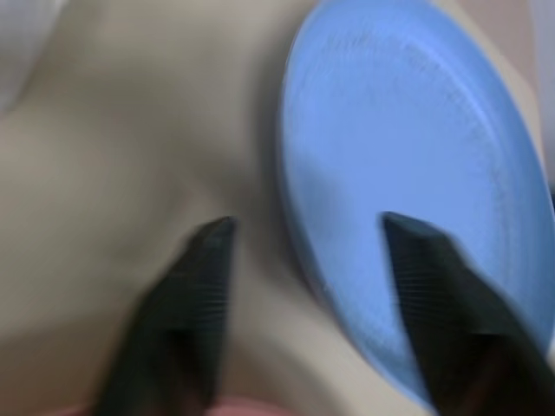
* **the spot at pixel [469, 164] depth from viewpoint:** 0.218 m
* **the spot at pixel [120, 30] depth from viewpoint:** 0.120 m
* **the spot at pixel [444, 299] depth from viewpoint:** 0.070 m
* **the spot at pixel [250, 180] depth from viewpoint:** 0.135 m
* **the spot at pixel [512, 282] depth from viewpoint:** 0.201 m
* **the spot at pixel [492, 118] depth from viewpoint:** 0.232 m
